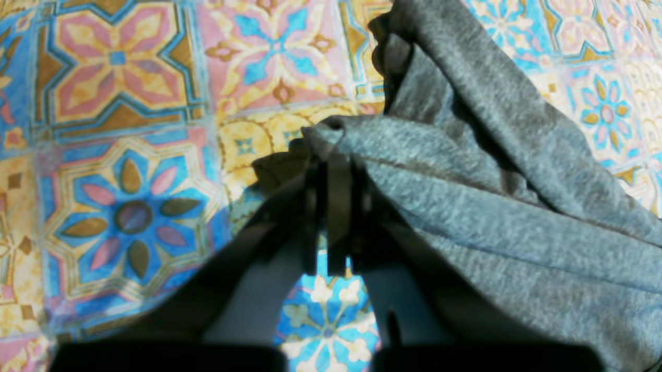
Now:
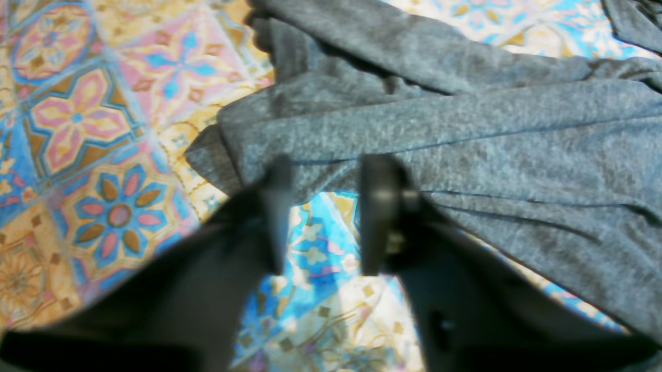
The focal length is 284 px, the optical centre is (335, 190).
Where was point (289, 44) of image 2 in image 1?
[424, 86]
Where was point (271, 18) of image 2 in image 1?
[416, 46]
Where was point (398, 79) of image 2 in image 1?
[522, 180]
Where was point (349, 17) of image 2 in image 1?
[490, 80]
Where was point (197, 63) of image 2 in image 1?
[299, 53]
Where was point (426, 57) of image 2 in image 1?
[557, 165]
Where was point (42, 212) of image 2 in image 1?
[26, 173]
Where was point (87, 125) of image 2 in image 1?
[129, 75]
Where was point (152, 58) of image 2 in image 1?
[245, 21]
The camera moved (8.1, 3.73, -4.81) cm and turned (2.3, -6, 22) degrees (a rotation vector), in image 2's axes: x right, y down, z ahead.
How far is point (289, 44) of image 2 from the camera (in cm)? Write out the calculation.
In image 1: (424, 86)
Lens distortion: small
Without the rotation = (424, 86) rotated by (-2.3, 6, -22) degrees = (411, 64)
Shift in x = 411 - 289 = 122 px
Pixels from centre = 411 - 335 = 76 px
Depth = (focal length * move right - pixels from centre * move ahead) / shift = (284 * 8.1 - 76 * (-4.81)) / 122 = (2300.4 - (-365.56)) / 122 = 2665.96 / 122 = 21.9 cm
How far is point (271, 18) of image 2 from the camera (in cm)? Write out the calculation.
In image 1: (416, 46)
Lens distortion: small
Without the rotation = (416, 46) rotated by (-2.3, 6, -22) degrees = (387, 31)
Shift in x = 387 - 271 = 116 px
Pixels from centre = 387 - 335 = 52 px
Depth = (focal length * move right - pixels from centre * move ahead) / shift = (284 * 8.1 - 52 * (-4.81)) / 116 = (2300.4 - (-250.12)) / 116 = 2550.52 / 116 = 22.0 cm
